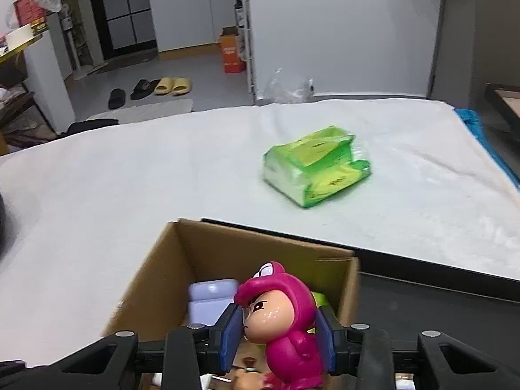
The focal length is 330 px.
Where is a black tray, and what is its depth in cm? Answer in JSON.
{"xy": [512, 320], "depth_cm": 27.0}
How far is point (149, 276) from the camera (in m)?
0.233
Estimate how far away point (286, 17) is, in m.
1.203
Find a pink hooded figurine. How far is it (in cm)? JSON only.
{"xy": [281, 306], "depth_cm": 12.6}
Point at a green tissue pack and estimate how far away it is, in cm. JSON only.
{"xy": [310, 168], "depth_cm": 40.6}
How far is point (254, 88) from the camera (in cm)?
148.4
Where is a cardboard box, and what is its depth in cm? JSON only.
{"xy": [229, 36], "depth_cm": 177.1}
